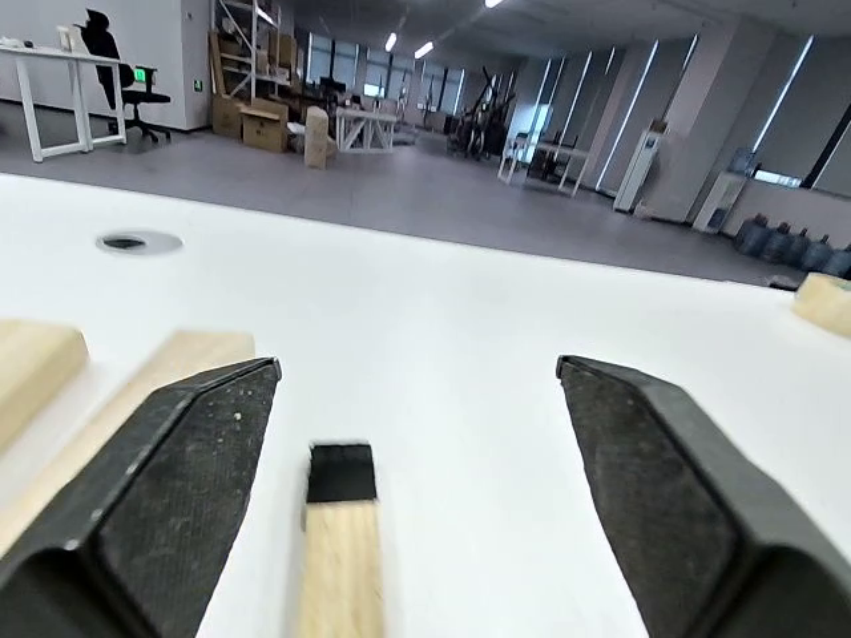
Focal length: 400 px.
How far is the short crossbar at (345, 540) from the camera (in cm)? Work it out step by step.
Physical size ≈ 2.5 cm
Endpoints: (303, 540), (379, 540)
Apparent size = 379 − 303 = 76 px
Depth = focal length × physical size / apparent size = 400 × 2.5 / 76 = 13.2 cm
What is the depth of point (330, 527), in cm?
13.9
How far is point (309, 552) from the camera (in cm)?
13.1
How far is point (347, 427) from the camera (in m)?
0.193
